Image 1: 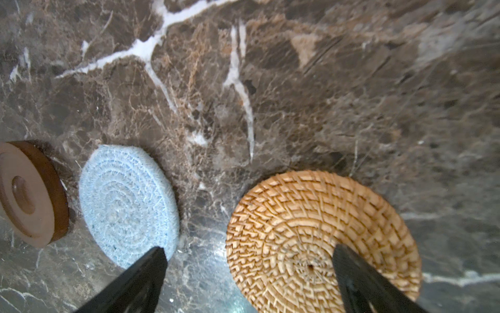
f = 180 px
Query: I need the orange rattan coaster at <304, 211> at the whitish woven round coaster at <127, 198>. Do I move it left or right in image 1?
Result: left
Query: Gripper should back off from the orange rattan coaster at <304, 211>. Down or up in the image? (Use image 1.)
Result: down
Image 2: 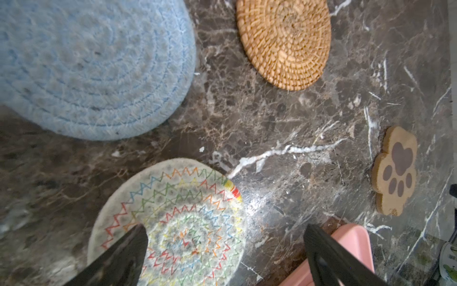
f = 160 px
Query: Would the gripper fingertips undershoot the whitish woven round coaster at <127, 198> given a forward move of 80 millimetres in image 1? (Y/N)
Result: N
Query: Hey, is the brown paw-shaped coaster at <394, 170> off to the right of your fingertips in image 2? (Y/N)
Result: Y
